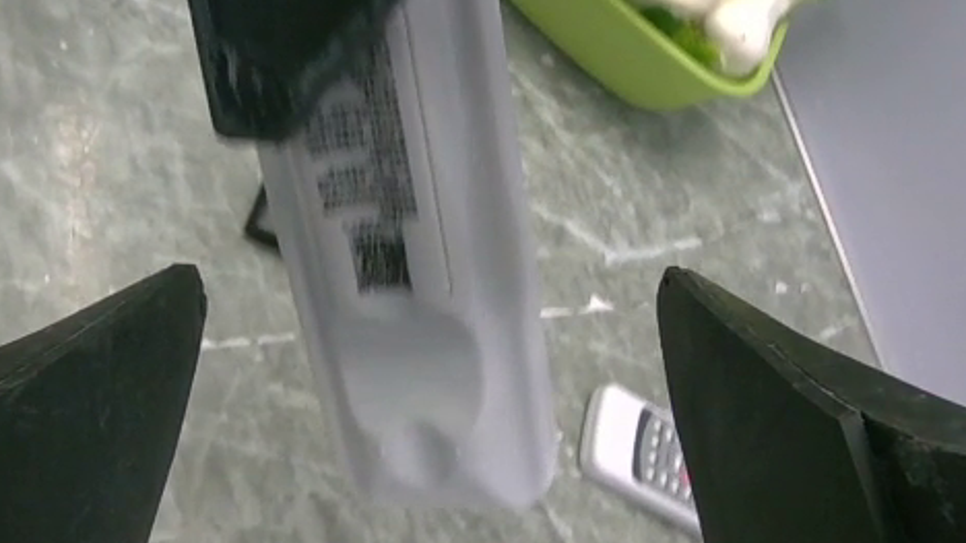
> How far from the camera would you say the white remote located at (630, 453) is?
Seen from the camera, the white remote located at (630, 453) lies at a depth of 453 mm.
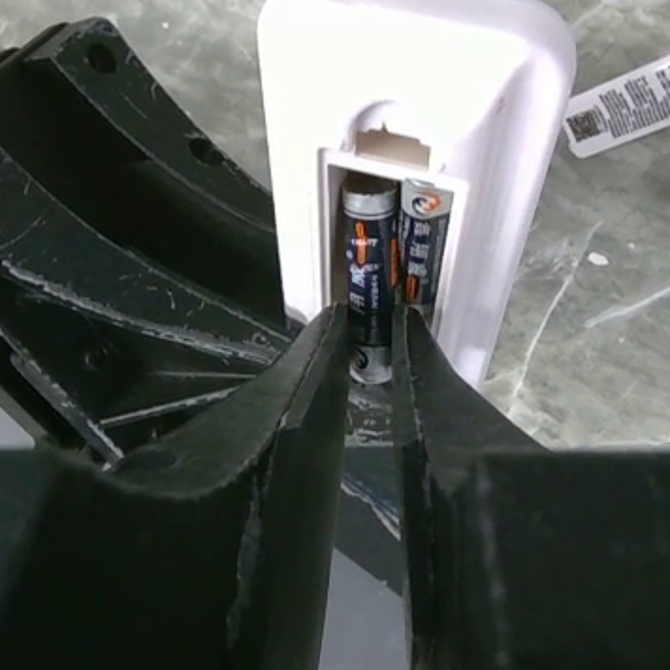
> How far from the camera would you say the dark battery located at (371, 198) is?
Seen from the camera, the dark battery located at (371, 198) lies at a depth of 130 mm.
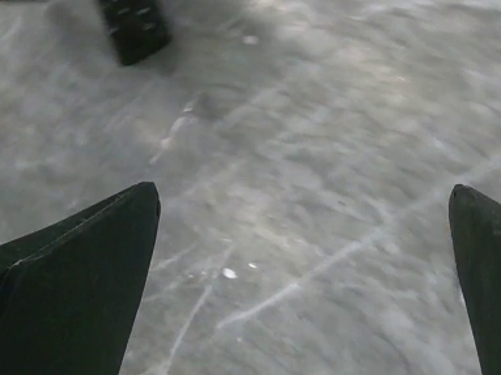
> How far from the camera would you say the black remote control located at (140, 32) is?
Seen from the camera, the black remote control located at (140, 32) lies at a depth of 326 mm.
